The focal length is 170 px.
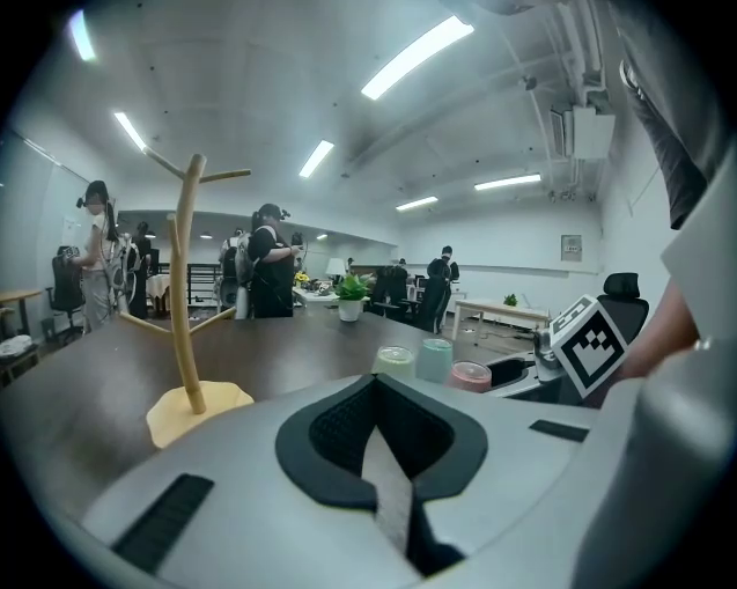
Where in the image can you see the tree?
(179, 301)

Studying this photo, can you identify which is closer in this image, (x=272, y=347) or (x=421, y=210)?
(x=272, y=347)

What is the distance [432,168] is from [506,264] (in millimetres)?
2861

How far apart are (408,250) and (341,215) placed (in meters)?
2.491

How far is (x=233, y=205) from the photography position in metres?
3.030

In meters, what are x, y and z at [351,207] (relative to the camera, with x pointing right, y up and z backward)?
(-0.516, 2.569, -4.816)

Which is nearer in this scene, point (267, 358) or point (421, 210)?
point (267, 358)

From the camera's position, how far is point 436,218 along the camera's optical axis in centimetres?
493.6

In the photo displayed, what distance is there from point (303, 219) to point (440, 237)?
3.917 m

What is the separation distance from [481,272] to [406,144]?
351.7cm

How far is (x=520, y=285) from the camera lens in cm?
337.2

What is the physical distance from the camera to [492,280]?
388.7 centimetres

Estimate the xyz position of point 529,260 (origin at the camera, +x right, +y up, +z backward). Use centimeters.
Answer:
(373.4, 76.4, -315.3)

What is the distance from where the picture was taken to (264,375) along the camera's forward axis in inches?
11.85

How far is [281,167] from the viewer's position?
329.8cm

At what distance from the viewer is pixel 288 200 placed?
377.8 centimetres

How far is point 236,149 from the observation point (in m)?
2.463

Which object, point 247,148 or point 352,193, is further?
point 352,193
